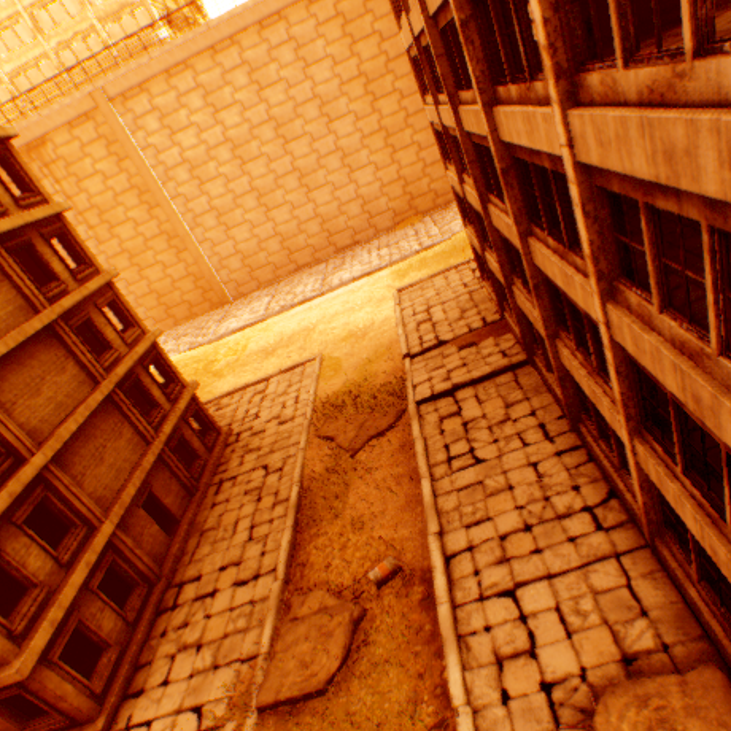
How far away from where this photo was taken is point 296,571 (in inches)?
657

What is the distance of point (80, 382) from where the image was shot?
19848 mm

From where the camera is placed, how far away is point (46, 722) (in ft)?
46.9

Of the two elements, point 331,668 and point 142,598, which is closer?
point 331,668

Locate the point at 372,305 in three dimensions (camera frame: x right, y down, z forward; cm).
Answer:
(61, -376, 3412)

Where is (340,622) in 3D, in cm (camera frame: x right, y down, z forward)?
(-63, 682, 1293)

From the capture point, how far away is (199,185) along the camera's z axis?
46.3m

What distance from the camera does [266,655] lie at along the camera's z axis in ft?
45.3

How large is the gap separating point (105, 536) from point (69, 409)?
475 centimetres

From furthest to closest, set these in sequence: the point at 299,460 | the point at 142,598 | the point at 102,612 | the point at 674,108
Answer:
the point at 299,460 > the point at 142,598 > the point at 102,612 > the point at 674,108

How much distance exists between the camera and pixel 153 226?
47.8m

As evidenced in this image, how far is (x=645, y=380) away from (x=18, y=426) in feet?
56.9

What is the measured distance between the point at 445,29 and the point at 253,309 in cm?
3210

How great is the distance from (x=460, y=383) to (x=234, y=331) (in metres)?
24.9

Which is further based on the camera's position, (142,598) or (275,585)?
(142,598)

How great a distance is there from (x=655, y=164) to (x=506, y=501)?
10891 millimetres

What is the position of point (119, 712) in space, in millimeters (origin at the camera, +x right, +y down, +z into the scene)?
(-7117, 10161, 14526)

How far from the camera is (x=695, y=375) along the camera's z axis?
598 cm

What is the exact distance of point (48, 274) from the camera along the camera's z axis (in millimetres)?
21091

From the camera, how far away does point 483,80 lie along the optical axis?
11589mm

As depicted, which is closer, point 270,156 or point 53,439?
point 53,439

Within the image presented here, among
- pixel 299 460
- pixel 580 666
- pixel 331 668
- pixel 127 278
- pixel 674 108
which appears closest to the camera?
pixel 674 108

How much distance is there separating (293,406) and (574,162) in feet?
71.4
